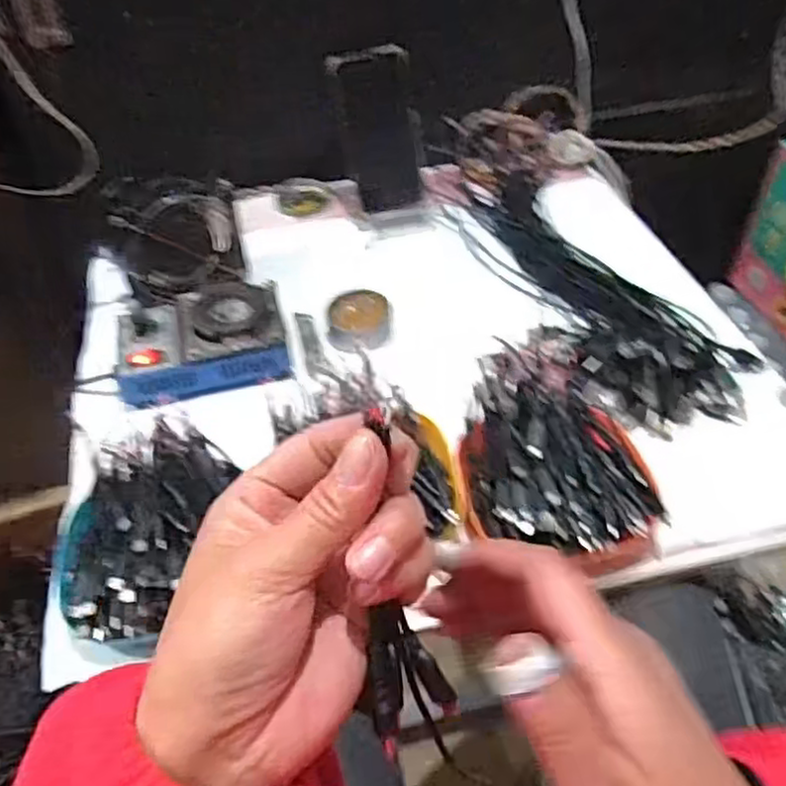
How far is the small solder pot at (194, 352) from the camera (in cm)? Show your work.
Edges: (117, 363), (284, 327)
Physical size parallel to the image plane ≈ 15.4 cm
Size in the image = √((284 − 117)² + (363 − 327)²) = 171 px
Focal length ≈ 720 px
Depth = focal length × physical size ÷ size in the image = 720 × 15.4 ÷ 171 = 64.8 cm
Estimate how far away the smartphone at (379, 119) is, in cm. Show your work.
Edges: (364, 48), (396, 211)
Physical size parallel to the image plane ≈ 18.3 cm
Size in the image = √((396 − 364)² + (211 − 48)²) = 166 px
Depth = focal length × physical size ÷ size in the image = 720 × 18.3 ÷ 166 = 79.4 cm
